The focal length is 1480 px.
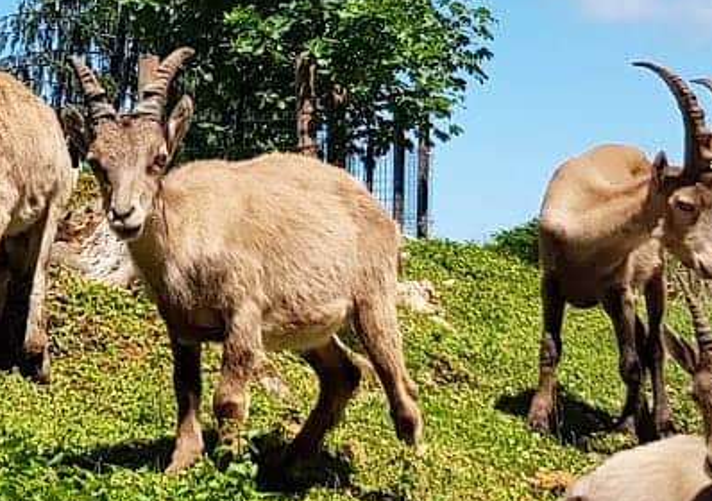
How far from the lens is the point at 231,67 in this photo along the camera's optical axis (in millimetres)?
17070

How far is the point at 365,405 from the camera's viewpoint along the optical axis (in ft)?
34.0

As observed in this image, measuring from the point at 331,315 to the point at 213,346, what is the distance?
3083 mm

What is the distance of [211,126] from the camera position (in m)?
18.2

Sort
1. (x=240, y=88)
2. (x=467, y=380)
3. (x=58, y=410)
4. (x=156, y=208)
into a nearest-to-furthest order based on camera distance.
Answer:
(x=156, y=208) < (x=58, y=410) < (x=467, y=380) < (x=240, y=88)

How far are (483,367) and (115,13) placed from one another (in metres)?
9.55

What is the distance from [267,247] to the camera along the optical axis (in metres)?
8.51

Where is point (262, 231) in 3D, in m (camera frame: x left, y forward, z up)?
(0.54, 8.57, 0.11)

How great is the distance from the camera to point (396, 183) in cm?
1997

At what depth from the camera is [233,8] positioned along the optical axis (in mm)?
16900

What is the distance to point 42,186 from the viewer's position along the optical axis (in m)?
10.9

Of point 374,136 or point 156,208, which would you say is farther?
point 374,136

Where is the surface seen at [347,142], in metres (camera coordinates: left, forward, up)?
(0.10, 18.09, 1.31)

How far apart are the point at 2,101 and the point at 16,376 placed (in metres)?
1.98

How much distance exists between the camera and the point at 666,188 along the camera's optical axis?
10.1 m

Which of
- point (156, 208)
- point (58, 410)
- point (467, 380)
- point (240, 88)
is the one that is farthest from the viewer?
point (240, 88)

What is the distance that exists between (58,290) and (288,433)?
2999 millimetres

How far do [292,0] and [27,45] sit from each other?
11.9m

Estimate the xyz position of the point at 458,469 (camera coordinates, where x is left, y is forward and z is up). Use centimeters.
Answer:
(-63, 901, -134)

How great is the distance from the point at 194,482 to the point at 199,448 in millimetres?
569

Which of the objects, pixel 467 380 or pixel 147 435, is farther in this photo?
pixel 467 380

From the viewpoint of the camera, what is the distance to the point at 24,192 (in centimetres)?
1071
